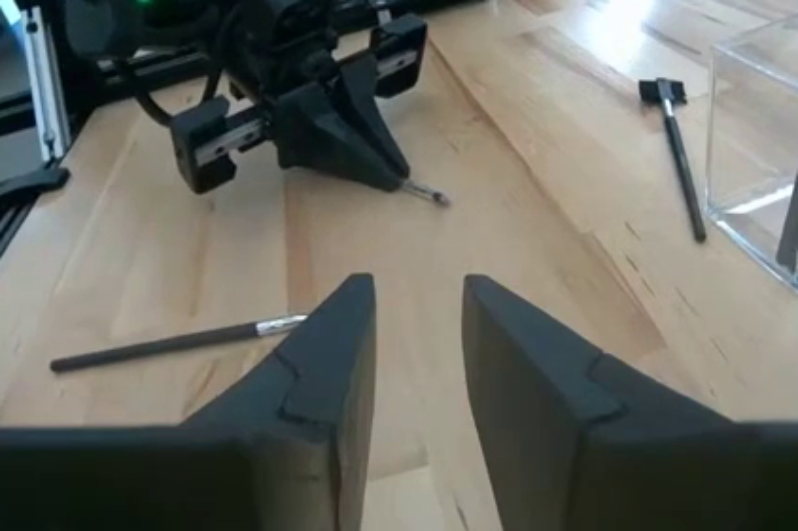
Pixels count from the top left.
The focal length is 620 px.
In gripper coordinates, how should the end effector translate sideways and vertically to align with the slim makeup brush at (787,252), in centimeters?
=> In the gripper frame, pointing the fingers straight at the slim makeup brush at (787,252) calls for a shift of 15.4 centimeters right and 4.8 centimeters down.
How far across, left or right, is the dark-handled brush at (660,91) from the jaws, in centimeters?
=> I need to move sideways to line up with the dark-handled brush at (660,91), and the move is 16.3 centimeters right.
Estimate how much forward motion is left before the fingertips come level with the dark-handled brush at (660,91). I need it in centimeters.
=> Along the gripper's pointing direction, the dark-handled brush at (660,91) lies ahead of the fingertips by 26.1 centimeters.
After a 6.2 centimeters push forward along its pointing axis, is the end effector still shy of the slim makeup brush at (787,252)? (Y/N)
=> Y
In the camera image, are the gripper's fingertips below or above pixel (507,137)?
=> The gripper's fingertips appear below pixel (507,137) in the camera image.
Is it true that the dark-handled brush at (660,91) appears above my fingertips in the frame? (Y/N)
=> Y.
